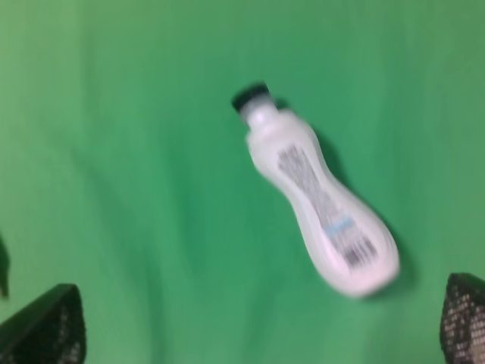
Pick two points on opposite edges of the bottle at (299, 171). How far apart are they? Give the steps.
Physical size ≈ 15.2 cm
Opposite edges: (245, 89), (378, 289)
Size in pixels = √((378 - 245)² + (289 - 89)²) = 240 px
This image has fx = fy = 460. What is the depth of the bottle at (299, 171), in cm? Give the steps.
Distance = focal length × physical size / size in pixels = 460 × 15.2 / 240 = 29.1 cm
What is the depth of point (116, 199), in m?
0.33
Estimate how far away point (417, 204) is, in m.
0.30
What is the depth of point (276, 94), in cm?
32.6
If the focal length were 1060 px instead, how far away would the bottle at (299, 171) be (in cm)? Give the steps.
Distance = focal length × physical size / size in pixels = 1060 × 15.2 / 240 = 67.1 cm
